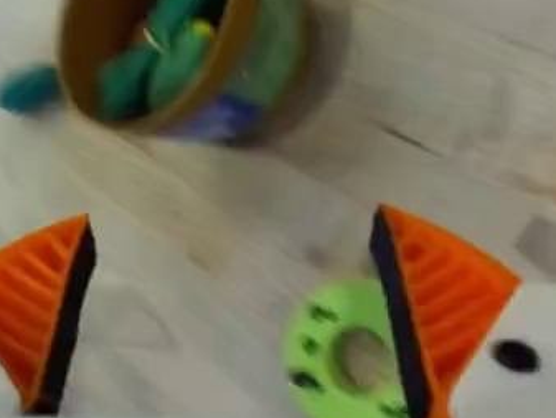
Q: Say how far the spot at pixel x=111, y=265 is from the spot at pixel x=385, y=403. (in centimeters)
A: 23.6 cm
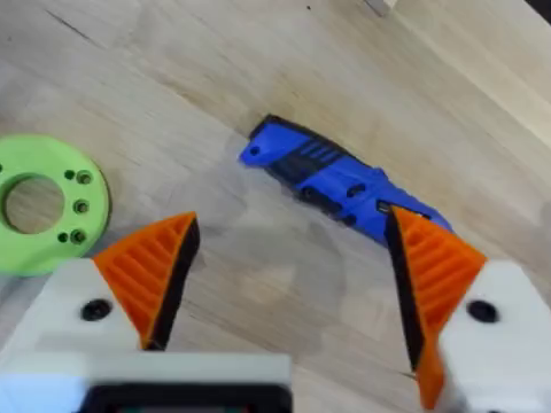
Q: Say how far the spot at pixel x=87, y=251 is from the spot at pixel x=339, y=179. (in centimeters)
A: 18.3 cm
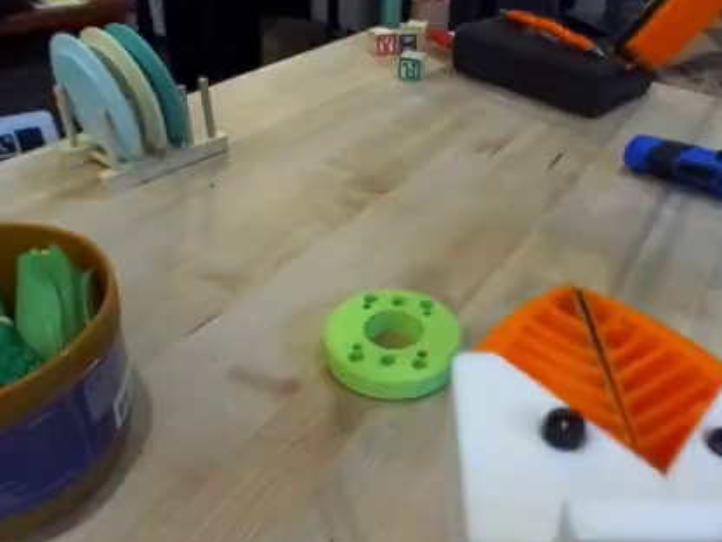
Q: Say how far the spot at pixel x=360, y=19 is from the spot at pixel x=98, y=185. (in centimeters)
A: 215.9 cm
